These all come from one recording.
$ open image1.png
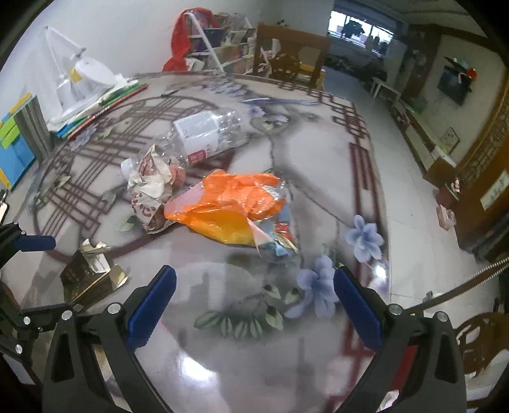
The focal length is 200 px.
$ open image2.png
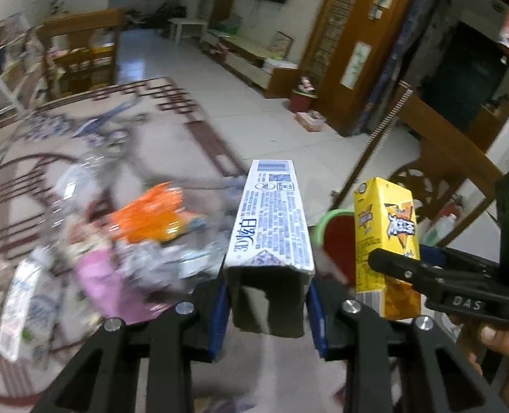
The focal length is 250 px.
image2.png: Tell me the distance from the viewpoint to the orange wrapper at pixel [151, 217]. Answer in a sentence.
I'd estimate 0.257 meters.
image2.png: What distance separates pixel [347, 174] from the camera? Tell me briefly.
Depth: 1.884 meters.
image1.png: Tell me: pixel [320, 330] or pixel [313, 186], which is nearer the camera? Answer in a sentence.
Pixel [320, 330] is nearer.
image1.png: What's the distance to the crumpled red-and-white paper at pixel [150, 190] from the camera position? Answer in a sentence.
That's 0.155 meters.
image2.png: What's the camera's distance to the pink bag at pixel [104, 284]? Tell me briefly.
0.176 meters or so.
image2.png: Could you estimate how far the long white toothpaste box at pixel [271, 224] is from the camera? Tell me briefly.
About 0.114 meters.
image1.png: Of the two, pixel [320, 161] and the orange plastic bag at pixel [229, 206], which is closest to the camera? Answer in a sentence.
The orange plastic bag at pixel [229, 206] is closer to the camera.
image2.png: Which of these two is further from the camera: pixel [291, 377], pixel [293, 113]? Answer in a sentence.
That would be pixel [293, 113].
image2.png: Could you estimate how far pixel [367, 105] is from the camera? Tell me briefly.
2.153 meters or so.
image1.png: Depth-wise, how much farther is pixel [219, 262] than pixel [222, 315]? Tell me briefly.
Roughly 0.028 meters farther from the camera.
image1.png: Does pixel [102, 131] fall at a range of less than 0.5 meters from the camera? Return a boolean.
True
